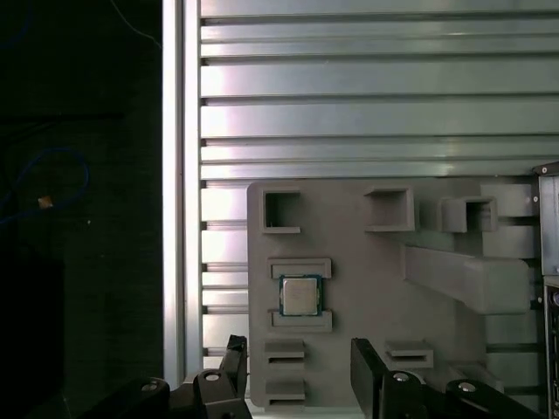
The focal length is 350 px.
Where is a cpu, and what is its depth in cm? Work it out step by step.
Location: (299, 296)
Opposite edges: (280, 295), (321, 295)
Span in pixels = 321 - 280 = 41 px
True span: about 3.7 cm
Depth = focal length * true span / span in pixels = 350 * 3.7 / 41 = 31.6 cm
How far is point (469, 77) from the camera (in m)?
0.331
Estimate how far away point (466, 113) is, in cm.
33.0
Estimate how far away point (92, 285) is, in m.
1.185
